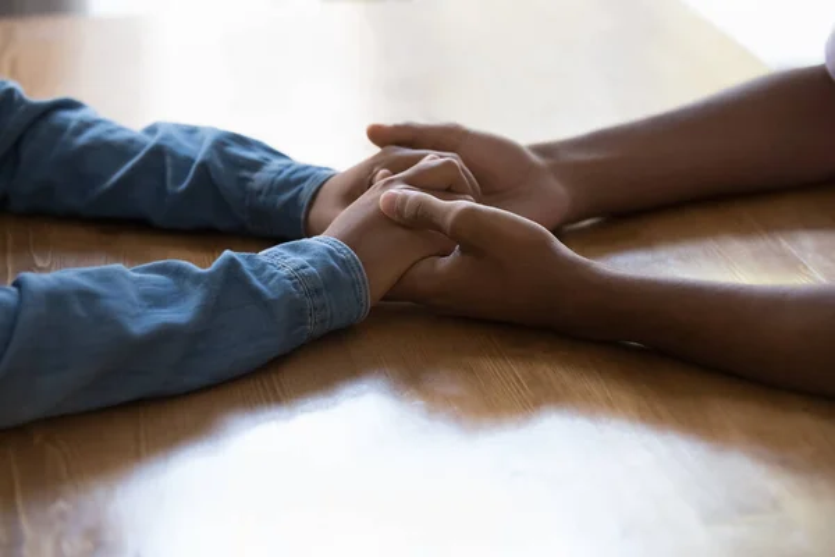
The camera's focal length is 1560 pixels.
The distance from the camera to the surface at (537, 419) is 116 centimetres.
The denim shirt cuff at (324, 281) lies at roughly 121 centimetres from the camera.
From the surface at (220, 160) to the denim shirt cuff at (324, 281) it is 22 centimetres.
